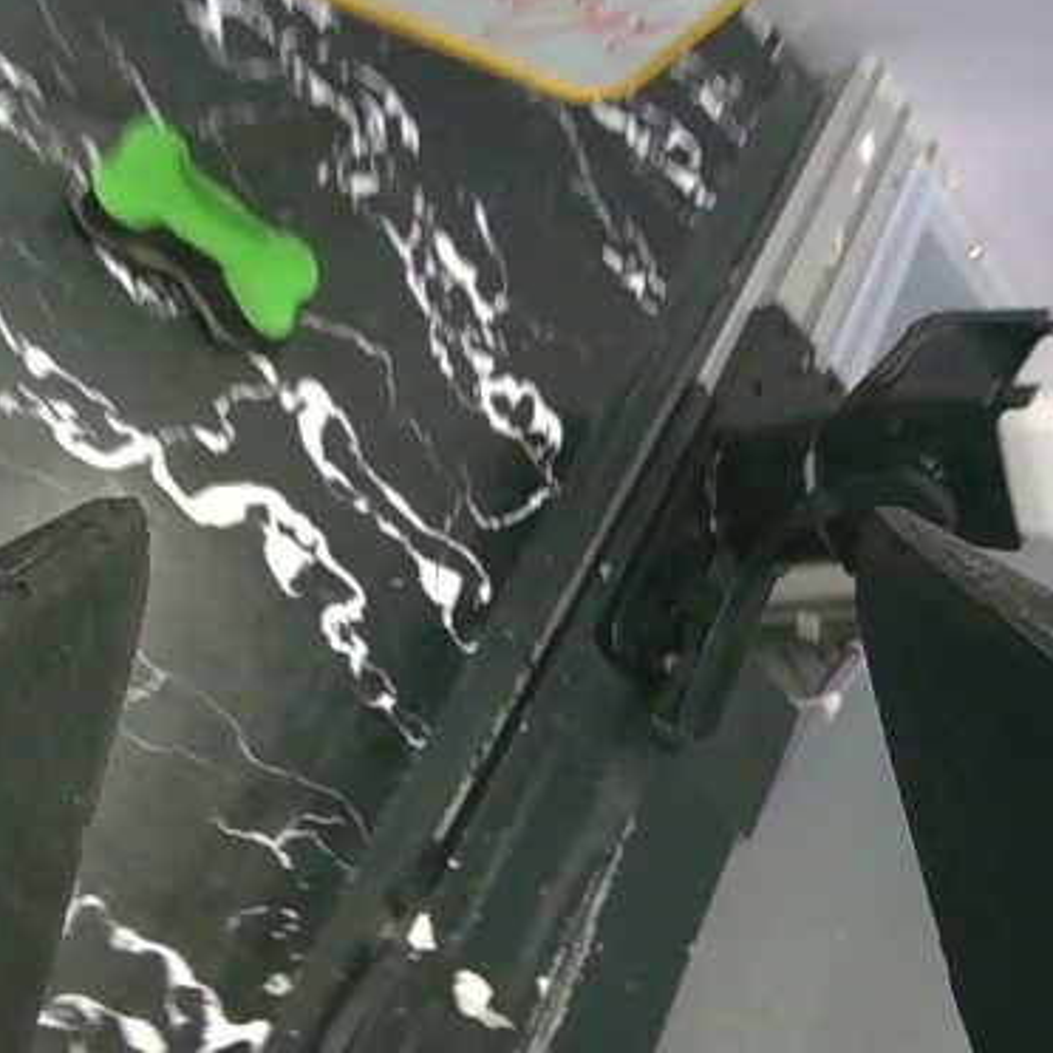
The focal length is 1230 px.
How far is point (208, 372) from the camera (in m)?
0.388
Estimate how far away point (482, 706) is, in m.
0.435
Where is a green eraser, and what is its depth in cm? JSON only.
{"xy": [157, 191], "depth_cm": 36.4}
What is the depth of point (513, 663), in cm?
44.8
